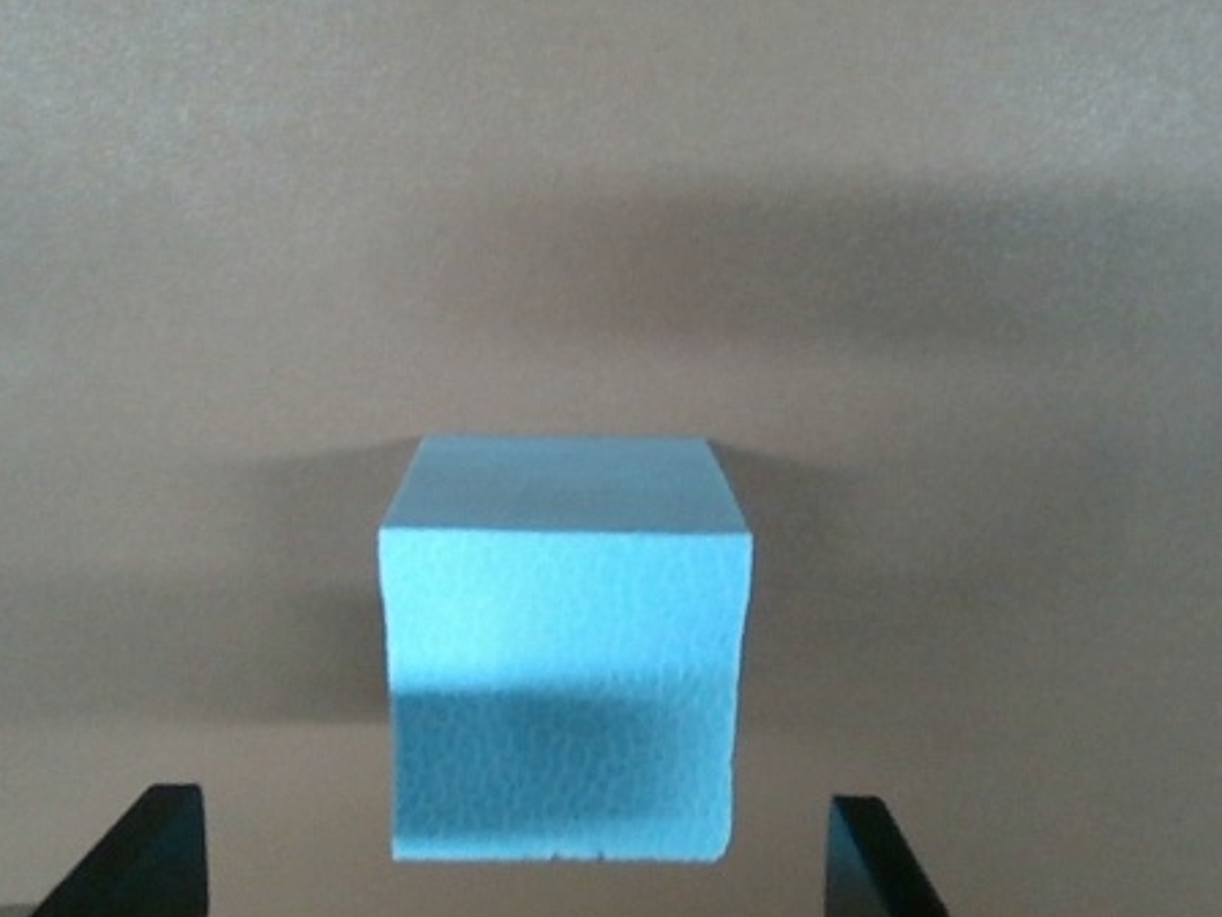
Query: Next: overall length of the blue block. Answer in a sentence.
Result: Physically, the blue block is about 8 cm in length.
Query: Looking at the picture, what's the actual width of the blue block? Answer in a sentence.
Result: To fit around the blue block, the fingers should spread 5 cm.
Query: Please tell me the depth of the blue block as seen from the camera. Answer in a sentence.
Result: From where the picture was taken, the blue block is about 16 cm away.
